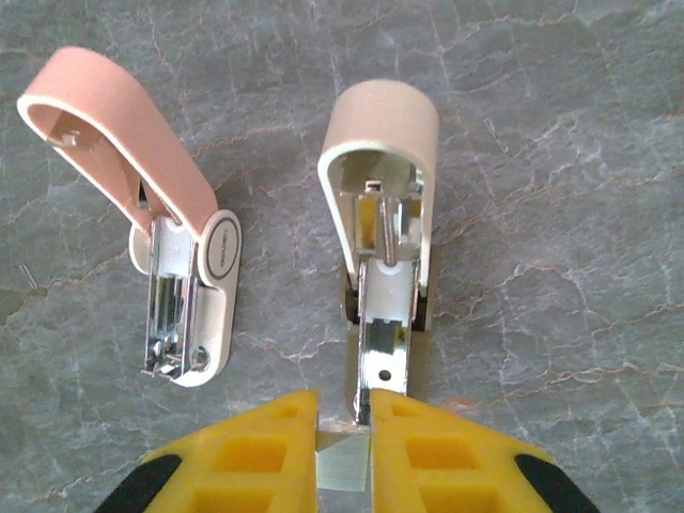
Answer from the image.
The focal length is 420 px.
distance camera the thin dull-grey metal strip at [342, 471] -> approx. 3.7 inches
Under 2 inches from the camera, the open cream plastic stapler at [379, 118]? Yes or no? -> no
Would you say the surface at [155, 387] lies more than 10 inches from where the camera is? Yes or no? -> no
Find the distance between the surface at [504, 356] and the camera. -> approx. 5.4 inches
